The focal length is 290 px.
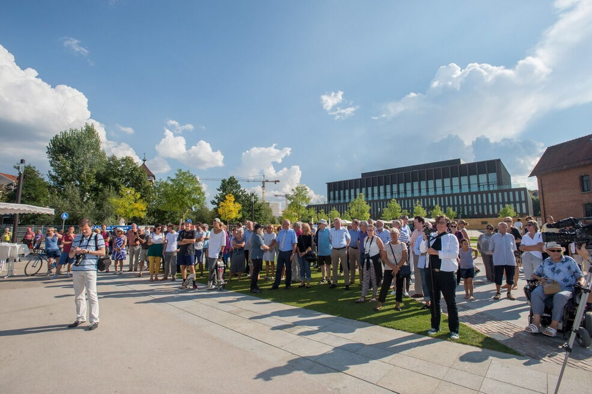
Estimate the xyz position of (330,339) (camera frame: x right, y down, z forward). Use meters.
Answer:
(0.57, 2.34, 4.81)

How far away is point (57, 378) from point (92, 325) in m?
1.96

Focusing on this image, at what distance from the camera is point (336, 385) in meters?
3.41

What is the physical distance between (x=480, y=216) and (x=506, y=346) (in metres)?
80.6

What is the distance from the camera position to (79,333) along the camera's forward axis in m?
5.14

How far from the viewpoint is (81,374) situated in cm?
369

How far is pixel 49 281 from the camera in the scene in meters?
10.2

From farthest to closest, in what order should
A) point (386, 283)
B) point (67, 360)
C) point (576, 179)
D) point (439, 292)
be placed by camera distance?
point (576, 179)
point (386, 283)
point (439, 292)
point (67, 360)

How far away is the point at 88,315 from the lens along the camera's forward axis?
6543mm

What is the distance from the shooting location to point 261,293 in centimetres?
832

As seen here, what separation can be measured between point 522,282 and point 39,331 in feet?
43.2

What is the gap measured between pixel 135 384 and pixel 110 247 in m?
13.7

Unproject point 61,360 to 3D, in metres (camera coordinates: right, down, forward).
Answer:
(-3.29, 2.29, 4.09)

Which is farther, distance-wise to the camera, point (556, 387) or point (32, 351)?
point (32, 351)

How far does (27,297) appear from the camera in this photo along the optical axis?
7793mm

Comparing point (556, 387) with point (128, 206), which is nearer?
point (556, 387)

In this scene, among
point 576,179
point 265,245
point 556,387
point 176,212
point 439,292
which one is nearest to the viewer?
point 556,387

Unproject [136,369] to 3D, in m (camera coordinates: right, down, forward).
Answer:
(-2.09, 2.26, 3.83)

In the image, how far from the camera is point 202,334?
5.09 meters

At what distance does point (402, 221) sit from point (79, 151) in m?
52.2

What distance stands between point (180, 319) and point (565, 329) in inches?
273

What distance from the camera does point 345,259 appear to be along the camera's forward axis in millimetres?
8656

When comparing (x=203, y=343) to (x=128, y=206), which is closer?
(x=203, y=343)
